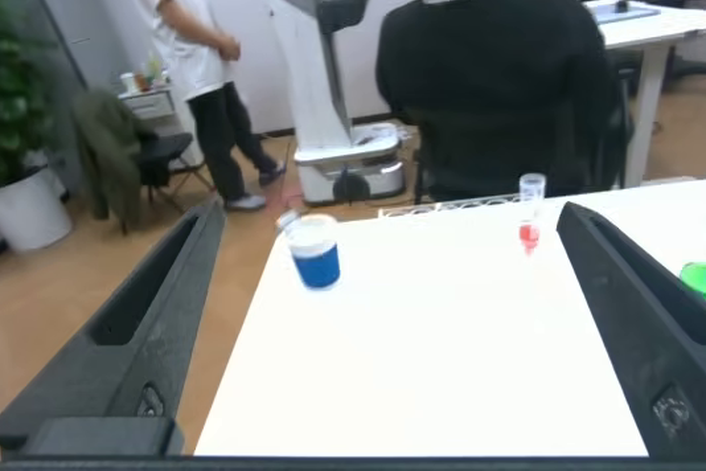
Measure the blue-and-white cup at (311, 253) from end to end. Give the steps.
Real size ≈ 10.4 cm
Endpoints: (309, 216), (314, 287)
Size in pixels = √((314 - 309)² + (287 - 216)²) = 71 px
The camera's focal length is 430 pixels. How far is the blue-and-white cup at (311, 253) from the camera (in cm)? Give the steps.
Distance from the camera = focal length × real size / size in pixels = 430 × 10.4 / 71 = 63.0 cm
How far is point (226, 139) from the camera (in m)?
2.26
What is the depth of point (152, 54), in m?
3.33
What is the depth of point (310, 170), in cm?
228.6
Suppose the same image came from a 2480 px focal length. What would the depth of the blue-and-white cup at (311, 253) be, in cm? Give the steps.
Distance from the camera = focal length × real size / size in pixels = 2480 × 10.4 / 71 = 363.3 cm
